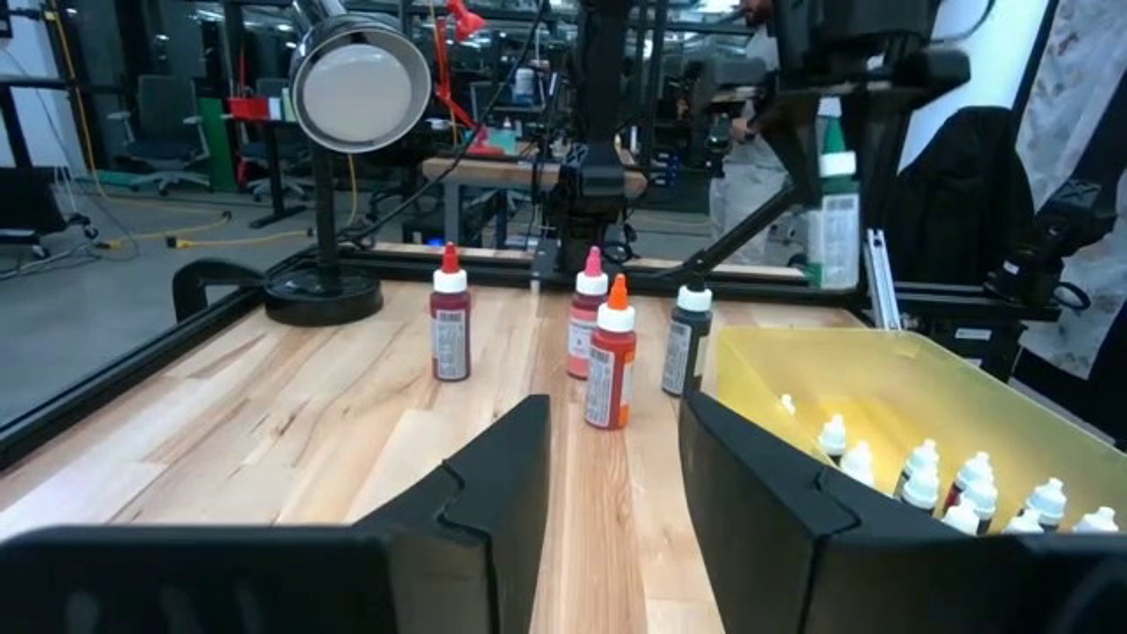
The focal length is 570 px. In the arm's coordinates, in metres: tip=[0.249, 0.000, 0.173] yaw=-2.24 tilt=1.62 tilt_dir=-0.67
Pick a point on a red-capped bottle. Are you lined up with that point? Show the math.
Red-capped bottle: at (451, 296)
Spot straight below the gripper: below the picture
Offset right in the picture: about -0.105 m
Offset up in the picture: about 0.365 m
Picture right, in the arm's axes = (cos(yaw), sin(yaw)) = (cos(-2.24), sin(-2.24)) = (-0.620, -0.784)
Picture up, in the arm's axes = (-sin(yaw), cos(yaw)) = (0.784, -0.620)
Move = offset right * picture right + offset up * picture up = -0.105 * (-0.620, -0.784) + 0.365 * (0.784, -0.620) = (0.351, -0.144) m
Goal = tip + move = (0.249, 0.000) + (0.351, -0.144) = (0.600, -0.144) m
Distance to move = sqrt(0.351^2 + (-0.144)^2) = 0.379 m
Lined up (within 0.02 m)? 0.379 >= 0.02, so no
